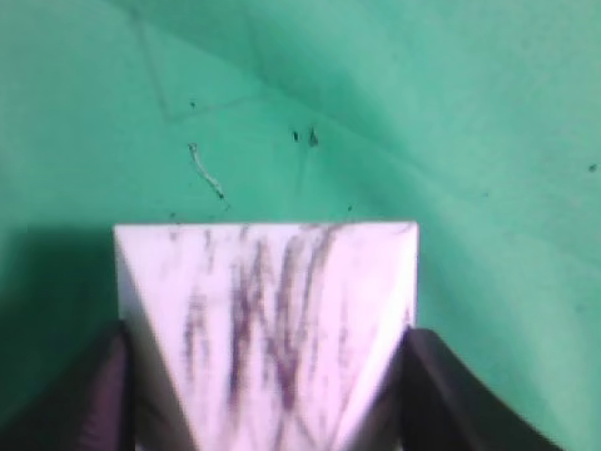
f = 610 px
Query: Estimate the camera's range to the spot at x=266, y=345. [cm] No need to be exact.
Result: Estimated at 11 centimetres.
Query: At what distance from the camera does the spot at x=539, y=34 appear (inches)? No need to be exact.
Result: Its depth is about 7 inches.
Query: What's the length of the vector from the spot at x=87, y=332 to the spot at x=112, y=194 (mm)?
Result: About 47 millimetres.
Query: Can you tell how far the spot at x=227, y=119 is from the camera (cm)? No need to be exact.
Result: It's about 18 centimetres away.
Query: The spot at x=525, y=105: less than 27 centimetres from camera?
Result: Yes
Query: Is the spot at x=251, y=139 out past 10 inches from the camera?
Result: No
